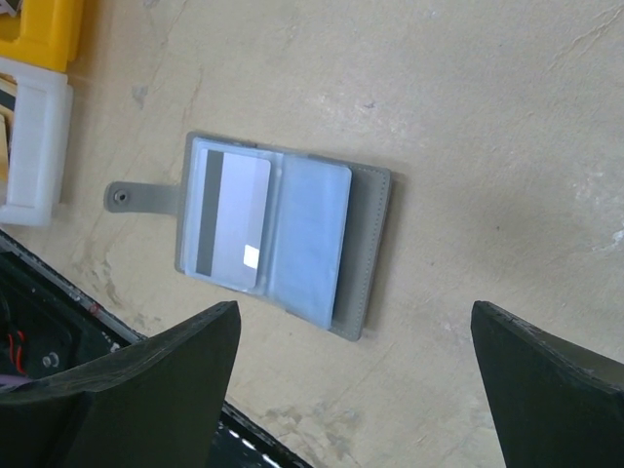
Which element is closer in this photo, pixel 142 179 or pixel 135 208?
pixel 135 208

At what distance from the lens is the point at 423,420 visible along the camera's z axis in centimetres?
25.3

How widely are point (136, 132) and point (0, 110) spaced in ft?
0.48

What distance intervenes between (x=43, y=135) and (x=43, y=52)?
0.06 meters

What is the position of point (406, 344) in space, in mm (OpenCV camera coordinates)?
(58, 68, 253)

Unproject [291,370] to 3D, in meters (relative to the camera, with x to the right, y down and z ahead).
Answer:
(-0.014, 0.094, 0.296)

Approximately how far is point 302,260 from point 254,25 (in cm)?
15.7

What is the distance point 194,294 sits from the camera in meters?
0.33

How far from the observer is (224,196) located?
0.29 meters

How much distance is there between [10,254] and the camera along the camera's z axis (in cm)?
43.8

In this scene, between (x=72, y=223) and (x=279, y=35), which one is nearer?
(x=279, y=35)

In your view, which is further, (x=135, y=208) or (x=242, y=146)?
(x=135, y=208)

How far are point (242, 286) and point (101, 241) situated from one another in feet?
0.51

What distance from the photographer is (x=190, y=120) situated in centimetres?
31.5

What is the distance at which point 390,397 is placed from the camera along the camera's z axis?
26.2 centimetres

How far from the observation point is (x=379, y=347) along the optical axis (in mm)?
262

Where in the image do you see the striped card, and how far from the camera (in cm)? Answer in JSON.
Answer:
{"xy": [229, 216], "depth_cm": 29.1}

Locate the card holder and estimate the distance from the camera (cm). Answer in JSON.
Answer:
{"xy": [313, 245], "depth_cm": 25.0}

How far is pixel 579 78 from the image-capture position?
196 millimetres
